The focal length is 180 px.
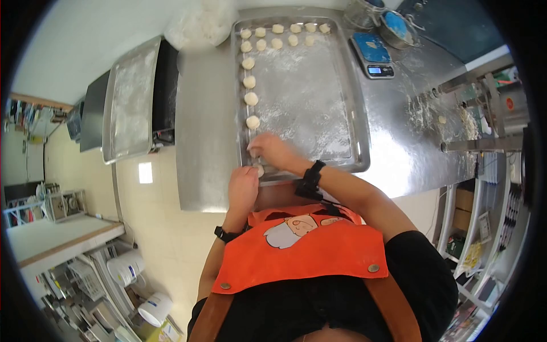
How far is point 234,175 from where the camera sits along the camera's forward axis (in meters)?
0.428

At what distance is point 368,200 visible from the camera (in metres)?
0.295

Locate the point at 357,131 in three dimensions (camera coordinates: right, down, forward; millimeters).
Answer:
(276, -110, 484)

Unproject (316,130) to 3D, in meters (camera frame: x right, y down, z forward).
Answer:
(0.147, -0.114, 0.509)

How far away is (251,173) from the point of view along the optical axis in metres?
0.417

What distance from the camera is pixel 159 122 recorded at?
619 millimetres

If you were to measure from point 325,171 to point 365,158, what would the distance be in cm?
19.9

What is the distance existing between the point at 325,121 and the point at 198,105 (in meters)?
0.620

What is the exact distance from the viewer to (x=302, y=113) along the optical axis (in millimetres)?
508

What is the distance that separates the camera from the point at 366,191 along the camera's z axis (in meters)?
0.312

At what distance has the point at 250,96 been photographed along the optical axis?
500 mm

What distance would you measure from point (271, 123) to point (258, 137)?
89 mm

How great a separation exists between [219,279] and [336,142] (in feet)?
1.541

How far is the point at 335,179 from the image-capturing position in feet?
1.177

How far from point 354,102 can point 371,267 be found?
0.482 meters

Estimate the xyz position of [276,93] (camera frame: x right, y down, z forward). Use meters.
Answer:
(0.029, -0.231, 0.511)

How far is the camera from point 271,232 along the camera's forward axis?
11.91 inches
